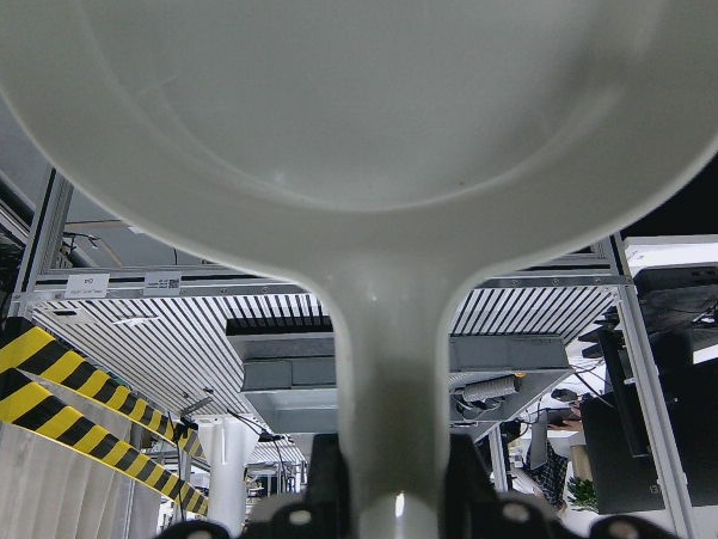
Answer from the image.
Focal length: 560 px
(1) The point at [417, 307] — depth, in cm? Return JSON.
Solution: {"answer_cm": 15.0}
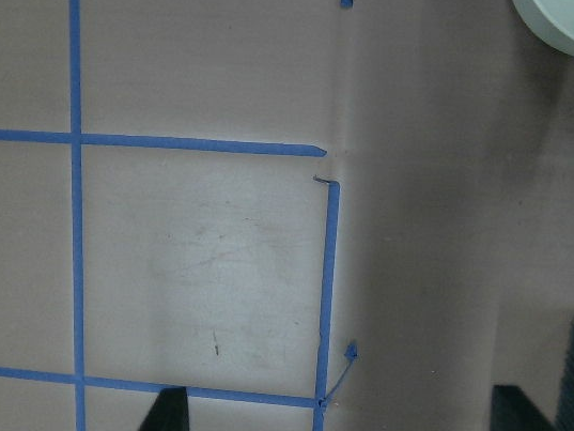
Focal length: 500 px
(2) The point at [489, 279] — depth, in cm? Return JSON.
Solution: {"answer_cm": 43.4}
